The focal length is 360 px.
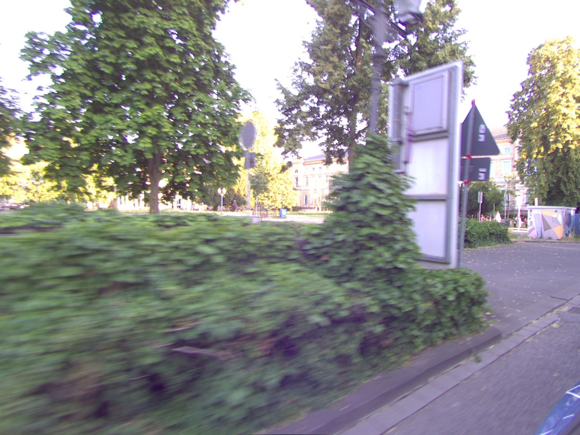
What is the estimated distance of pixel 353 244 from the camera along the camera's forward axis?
139 inches

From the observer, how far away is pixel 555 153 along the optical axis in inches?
1608

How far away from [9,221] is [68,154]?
410 inches

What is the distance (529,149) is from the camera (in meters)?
41.8

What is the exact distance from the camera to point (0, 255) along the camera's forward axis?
2185 millimetres

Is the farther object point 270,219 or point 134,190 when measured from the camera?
point 134,190

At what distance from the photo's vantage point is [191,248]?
9.55ft

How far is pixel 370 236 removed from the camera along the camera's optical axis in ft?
11.6

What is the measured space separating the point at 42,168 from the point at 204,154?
6.46m

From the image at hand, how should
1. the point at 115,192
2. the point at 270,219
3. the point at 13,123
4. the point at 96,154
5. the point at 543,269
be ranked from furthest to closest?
the point at 115,192
the point at 96,154
the point at 13,123
the point at 543,269
the point at 270,219

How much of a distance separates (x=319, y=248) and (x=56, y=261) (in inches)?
91.2

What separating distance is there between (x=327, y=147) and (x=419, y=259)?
14590 mm

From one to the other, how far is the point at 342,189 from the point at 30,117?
14.6m

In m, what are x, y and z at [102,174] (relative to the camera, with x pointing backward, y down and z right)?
(-15.29, -1.75, -7.99)

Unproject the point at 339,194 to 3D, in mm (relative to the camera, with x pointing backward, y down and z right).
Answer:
(-3692, -225, 504)

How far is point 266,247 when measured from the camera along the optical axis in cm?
347

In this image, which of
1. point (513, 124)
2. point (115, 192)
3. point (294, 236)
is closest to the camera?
point (294, 236)

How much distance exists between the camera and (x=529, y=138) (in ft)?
143

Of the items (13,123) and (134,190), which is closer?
(13,123)

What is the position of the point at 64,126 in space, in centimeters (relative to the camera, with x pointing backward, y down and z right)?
(-1466, -357, -922)

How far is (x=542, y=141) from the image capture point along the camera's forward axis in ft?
129

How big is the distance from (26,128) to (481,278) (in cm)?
1590

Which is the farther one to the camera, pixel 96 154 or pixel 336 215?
pixel 96 154
